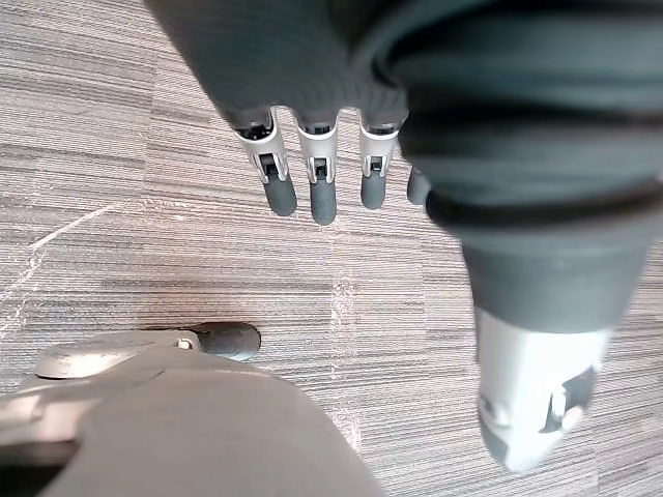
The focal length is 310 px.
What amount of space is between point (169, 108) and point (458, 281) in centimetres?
66.2

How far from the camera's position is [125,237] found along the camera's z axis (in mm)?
492

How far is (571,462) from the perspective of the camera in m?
0.741

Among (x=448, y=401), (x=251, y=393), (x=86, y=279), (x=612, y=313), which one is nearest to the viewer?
(x=612, y=313)

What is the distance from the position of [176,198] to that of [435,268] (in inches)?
20.65

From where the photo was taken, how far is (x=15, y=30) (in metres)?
0.481

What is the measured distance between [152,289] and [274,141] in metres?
0.461

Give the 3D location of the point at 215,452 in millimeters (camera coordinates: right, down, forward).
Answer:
(-43, 67, 107)

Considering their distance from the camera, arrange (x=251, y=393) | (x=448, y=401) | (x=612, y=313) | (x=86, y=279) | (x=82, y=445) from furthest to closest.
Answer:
1. (x=448, y=401)
2. (x=86, y=279)
3. (x=251, y=393)
4. (x=82, y=445)
5. (x=612, y=313)

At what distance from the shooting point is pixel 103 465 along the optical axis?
0.095m

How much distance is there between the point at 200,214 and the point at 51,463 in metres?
0.463

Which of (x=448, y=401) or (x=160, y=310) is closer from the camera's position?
(x=160, y=310)

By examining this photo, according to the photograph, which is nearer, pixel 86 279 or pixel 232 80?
pixel 232 80

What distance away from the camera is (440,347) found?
2.170 ft

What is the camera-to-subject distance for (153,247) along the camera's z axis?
0.501 m

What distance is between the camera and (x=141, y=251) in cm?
49.5

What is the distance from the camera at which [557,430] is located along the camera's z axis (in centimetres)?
8.3

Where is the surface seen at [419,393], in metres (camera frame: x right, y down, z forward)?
(0.158, 0.275, 0.629)

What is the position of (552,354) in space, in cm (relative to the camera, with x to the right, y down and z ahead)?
(4.6, 2.1, 6.7)

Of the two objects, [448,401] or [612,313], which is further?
[448,401]

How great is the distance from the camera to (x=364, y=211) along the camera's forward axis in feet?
2.112

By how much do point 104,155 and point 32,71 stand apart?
0.557 ft

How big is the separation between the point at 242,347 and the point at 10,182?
419mm
